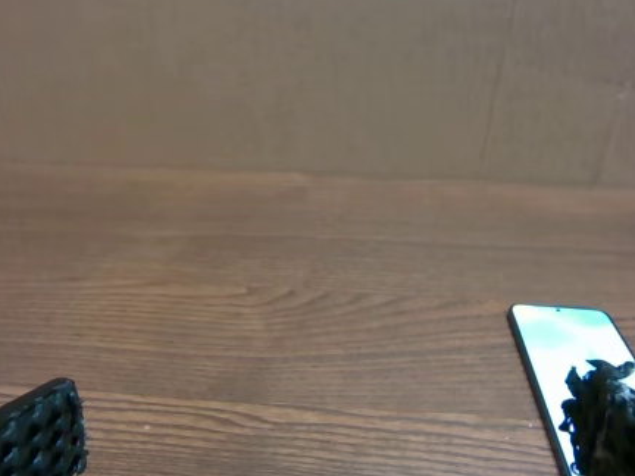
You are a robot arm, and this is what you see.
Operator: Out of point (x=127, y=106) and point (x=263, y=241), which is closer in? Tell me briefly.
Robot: Point (x=263, y=241) sits closer.
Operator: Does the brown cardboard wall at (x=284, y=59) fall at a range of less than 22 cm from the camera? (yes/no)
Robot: No.
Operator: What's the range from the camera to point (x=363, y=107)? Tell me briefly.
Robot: 57.9 cm or so.
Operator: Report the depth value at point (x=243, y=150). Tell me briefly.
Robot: Maybe 61.5 cm.
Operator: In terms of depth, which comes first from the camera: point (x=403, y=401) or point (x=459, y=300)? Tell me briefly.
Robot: Point (x=403, y=401) is closest.
